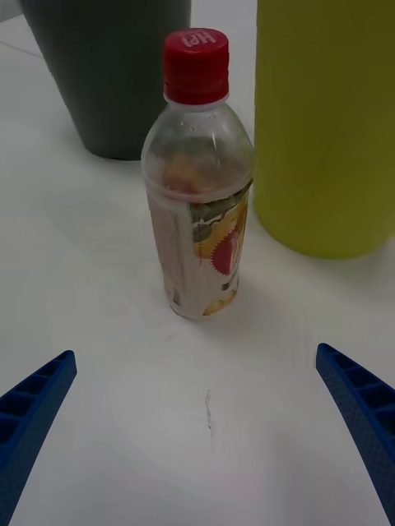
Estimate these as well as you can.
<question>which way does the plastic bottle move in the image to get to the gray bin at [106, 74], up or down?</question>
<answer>up</answer>
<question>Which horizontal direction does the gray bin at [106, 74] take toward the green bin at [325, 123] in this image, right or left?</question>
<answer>right</answer>
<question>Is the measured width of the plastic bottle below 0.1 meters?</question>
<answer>Yep</answer>
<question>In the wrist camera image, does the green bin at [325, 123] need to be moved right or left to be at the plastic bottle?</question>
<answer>left</answer>
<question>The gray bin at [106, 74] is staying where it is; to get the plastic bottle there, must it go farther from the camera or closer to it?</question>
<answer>farther</answer>
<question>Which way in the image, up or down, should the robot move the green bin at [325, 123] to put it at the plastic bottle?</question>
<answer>down</answer>
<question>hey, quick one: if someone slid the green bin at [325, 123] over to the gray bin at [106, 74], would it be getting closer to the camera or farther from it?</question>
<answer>farther</answer>
